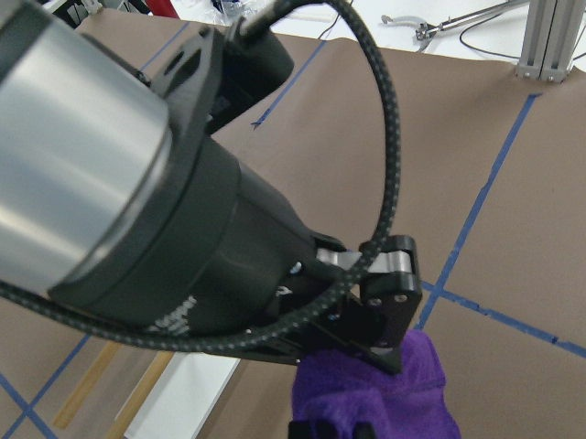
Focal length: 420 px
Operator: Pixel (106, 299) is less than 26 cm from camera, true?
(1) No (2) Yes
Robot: 2
